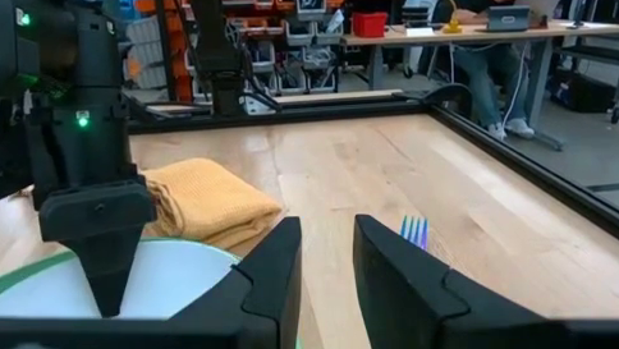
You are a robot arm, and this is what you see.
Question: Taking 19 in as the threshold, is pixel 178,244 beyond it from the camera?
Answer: no

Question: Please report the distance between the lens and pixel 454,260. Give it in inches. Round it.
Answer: 15

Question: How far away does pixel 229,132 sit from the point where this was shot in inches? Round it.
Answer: 28

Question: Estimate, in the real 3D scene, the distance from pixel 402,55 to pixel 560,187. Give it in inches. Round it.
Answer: 138

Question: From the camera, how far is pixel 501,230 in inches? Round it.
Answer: 16

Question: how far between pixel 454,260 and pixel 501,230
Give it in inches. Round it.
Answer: 3

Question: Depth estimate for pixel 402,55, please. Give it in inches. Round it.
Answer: 148

